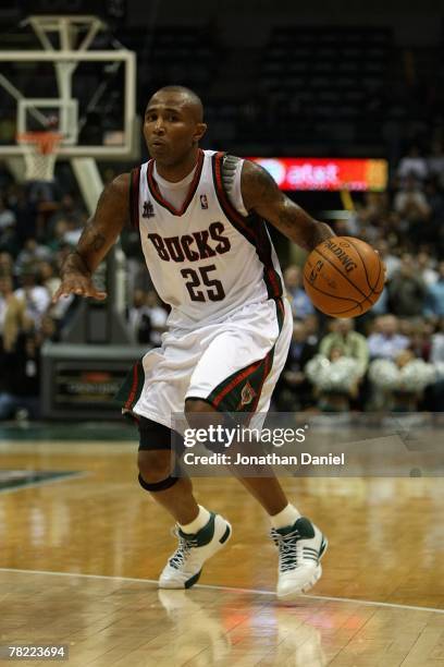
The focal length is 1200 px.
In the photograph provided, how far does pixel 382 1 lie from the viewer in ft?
81.8

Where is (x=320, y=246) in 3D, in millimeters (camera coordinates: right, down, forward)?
(387, -340, 4715)

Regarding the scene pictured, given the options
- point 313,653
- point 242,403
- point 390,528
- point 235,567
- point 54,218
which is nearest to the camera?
point 313,653

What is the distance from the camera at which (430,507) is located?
7.62 m

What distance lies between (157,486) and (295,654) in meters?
1.19

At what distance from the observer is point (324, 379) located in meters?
13.0

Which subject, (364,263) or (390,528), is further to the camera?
(390,528)

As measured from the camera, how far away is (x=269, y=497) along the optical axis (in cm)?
488

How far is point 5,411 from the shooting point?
1443 centimetres

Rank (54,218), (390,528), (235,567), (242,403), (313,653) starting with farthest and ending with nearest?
1. (54,218)
2. (390,528)
3. (235,567)
4. (242,403)
5. (313,653)

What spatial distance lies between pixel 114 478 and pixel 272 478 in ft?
14.6

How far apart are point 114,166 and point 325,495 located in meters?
12.5

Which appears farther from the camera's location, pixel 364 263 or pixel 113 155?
pixel 113 155

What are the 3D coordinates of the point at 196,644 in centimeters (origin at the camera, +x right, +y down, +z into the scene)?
(-9, 104, 400)

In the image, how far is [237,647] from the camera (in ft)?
13.1

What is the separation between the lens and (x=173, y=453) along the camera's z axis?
190 inches

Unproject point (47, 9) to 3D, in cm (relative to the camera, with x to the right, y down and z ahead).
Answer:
(-192, -356, 1320)

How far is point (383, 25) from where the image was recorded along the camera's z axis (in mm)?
24906

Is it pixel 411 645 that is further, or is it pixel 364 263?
pixel 364 263

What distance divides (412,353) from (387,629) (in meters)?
9.33

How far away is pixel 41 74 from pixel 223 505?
773 cm

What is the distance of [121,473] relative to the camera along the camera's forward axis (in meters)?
9.48

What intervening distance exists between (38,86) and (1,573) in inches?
378
